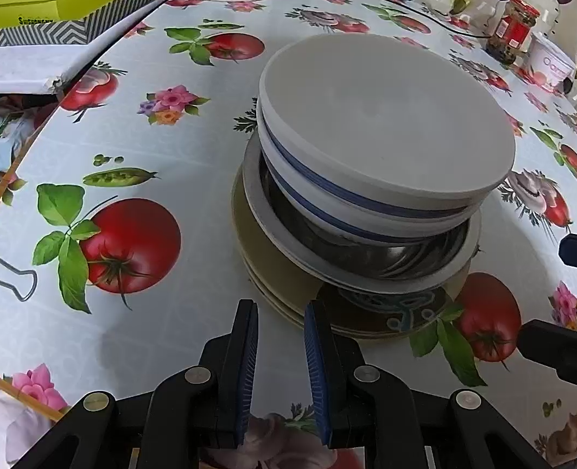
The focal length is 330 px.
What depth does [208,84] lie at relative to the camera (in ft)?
0.912

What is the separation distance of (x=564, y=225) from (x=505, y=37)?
39.8cm

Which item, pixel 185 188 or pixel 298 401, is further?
pixel 185 188

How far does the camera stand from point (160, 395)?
0.069 metres

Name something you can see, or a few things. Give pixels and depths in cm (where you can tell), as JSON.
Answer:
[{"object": "steel bowl", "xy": [367, 253]}, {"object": "jar", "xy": [514, 30], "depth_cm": 41.2}]

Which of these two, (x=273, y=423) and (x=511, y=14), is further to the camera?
(x=511, y=14)

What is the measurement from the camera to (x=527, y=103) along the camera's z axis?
39.9 cm

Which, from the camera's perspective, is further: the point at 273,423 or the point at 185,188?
the point at 185,188

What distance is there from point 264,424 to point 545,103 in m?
0.634

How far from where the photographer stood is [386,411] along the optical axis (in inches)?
2.59

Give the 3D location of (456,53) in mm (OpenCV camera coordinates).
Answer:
(275, -290, 433)

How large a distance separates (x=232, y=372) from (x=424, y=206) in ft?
0.247

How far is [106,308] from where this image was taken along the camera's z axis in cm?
16.7

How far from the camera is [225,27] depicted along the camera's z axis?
0.345 metres

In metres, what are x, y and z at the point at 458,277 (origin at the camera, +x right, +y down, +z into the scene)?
(0.099, 0.025, 0.175)

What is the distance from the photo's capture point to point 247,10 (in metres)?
0.382

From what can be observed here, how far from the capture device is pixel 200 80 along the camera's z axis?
0.922 feet

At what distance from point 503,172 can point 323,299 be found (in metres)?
0.098
